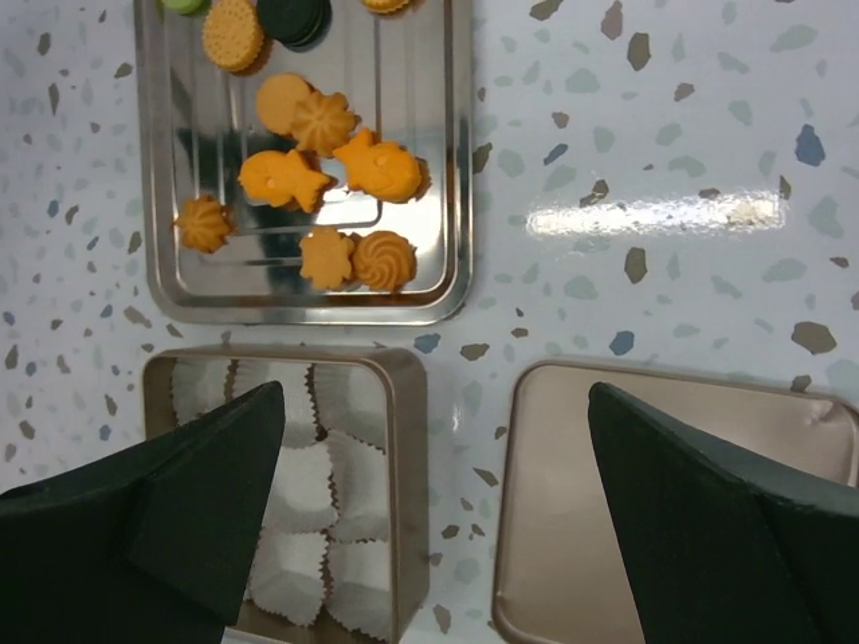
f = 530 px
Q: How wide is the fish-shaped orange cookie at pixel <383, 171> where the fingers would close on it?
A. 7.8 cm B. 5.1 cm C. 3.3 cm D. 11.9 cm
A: C. 3.3 cm
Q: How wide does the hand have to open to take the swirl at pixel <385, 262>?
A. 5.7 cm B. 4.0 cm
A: B. 4.0 cm
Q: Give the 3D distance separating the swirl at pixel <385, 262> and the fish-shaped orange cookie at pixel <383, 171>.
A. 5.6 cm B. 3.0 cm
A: A. 5.6 cm
